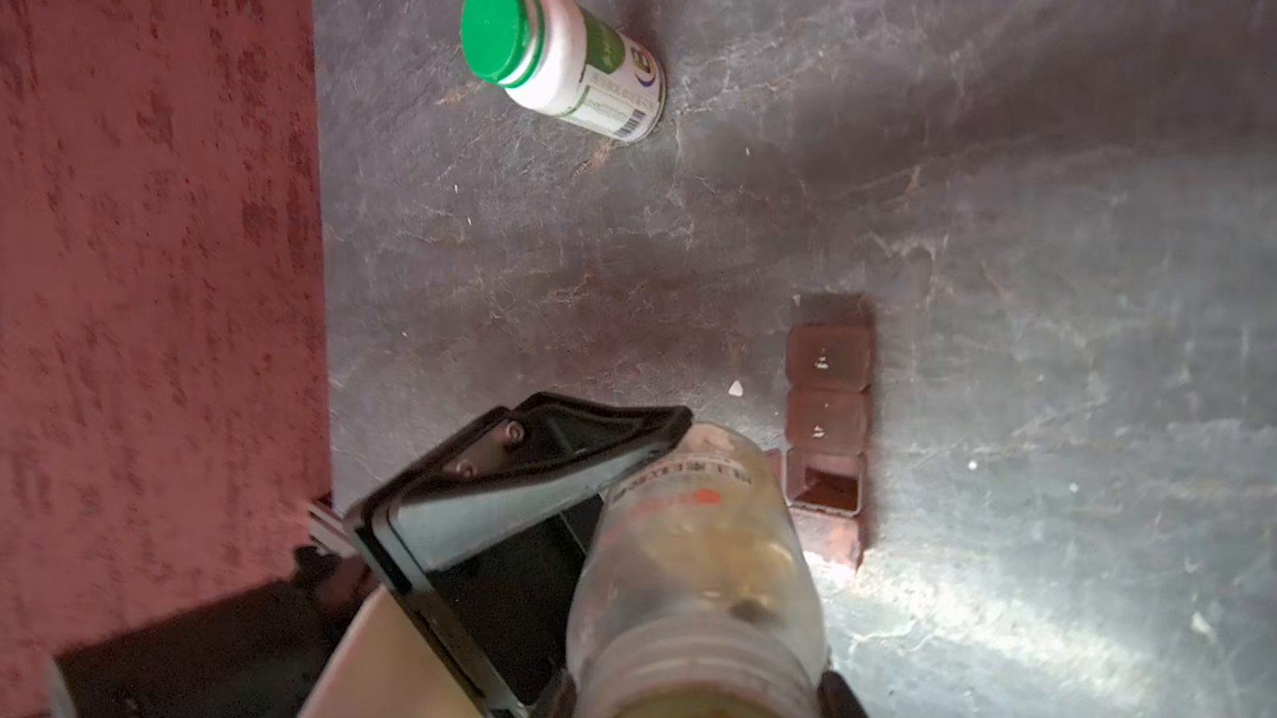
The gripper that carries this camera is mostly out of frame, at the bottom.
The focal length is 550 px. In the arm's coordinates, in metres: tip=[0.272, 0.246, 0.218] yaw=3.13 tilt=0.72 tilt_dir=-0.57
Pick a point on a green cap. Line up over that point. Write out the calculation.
Green cap: at (494, 19)
Where the gripper would land: (681, 711)
Error right in the picture ≈ -0.164 m
Error up in the picture ≈ 0.189 m
Picture right, in the arm's axes = (cos(yaw), sin(yaw)) = (cos(3.13), sin(3.13)) = (-1.000, 0.012)
Picture up, in the arm's axes = (-sin(yaw), cos(yaw)) = (-0.012, -1.000)
Move = error right × picture right + error up × picture up = -0.164 × (-1.000, 0.012) + 0.189 × (-0.012, -1.000) = (0.162, -0.191) m
Goal = tip + move = (0.272, 0.246) + (0.162, -0.191) = (0.434, 0.055) m
Distance to move = √(0.162² + (-0.191)²) = 0.250 m
Lined up before moving (within 0.02 m)? 0.250 ≥ 0.02, so no
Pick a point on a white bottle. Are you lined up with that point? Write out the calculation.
White bottle: at (537, 46)
Where the gripper would land: (681, 711)
Error right in the picture ≈ -0.152 m
Error up in the picture ≈ 0.180 m
Picture right, in the arm's axes = (cos(yaw), sin(yaw)) = (cos(3.13), sin(3.13)) = (-1.000, 0.012)
Picture up, in the arm's axes = (-sin(yaw), cos(yaw)) = (-0.012, -1.000)
Move = error right × picture right + error up × picture up = -0.152 × (-1.000, 0.012) + 0.180 × (-0.012, -1.000) = (0.150, -0.182) m
Goal = tip + move = (0.272, 0.246) + (0.150, -0.182) = (0.422, 0.064) m
Distance to move = √(0.150² + (-0.182)²) = 0.236 m
Lined up (within 0.02 m)? 0.236 ≥ 0.02, so no
